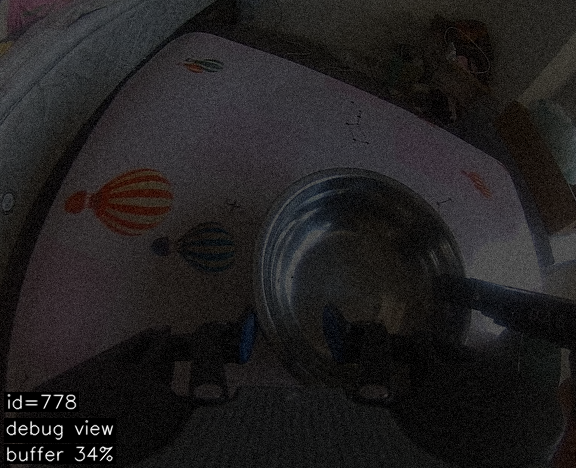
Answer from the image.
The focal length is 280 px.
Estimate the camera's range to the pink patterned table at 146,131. about 0.231m
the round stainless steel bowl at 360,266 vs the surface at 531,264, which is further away the surface at 531,264
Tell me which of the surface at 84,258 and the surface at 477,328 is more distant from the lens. the surface at 477,328
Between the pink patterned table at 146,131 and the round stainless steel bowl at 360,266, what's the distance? about 0.225m
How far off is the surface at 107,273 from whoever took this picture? about 0.172m
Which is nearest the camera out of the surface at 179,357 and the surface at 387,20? the surface at 179,357
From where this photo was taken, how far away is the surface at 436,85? about 1.070m
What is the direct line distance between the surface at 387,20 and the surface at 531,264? about 1.469m
